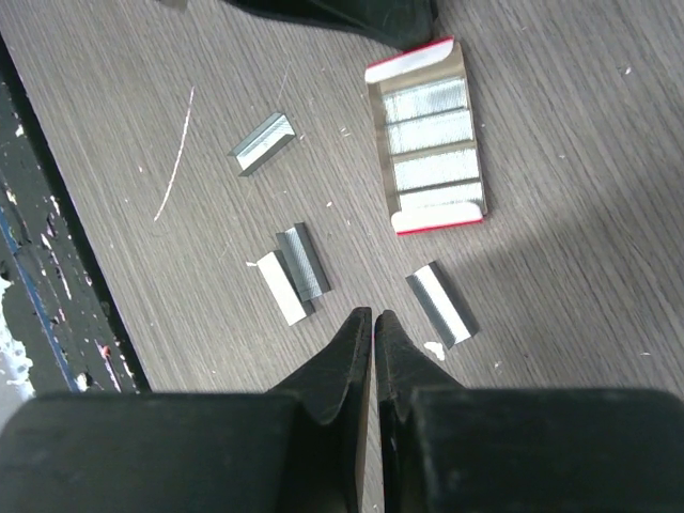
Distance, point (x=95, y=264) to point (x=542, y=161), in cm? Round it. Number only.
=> 28
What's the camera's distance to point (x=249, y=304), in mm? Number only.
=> 252
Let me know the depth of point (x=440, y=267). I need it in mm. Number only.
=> 197
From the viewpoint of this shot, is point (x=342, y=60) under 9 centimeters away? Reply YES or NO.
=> NO
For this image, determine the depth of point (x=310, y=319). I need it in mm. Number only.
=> 234
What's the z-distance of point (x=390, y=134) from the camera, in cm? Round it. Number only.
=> 20
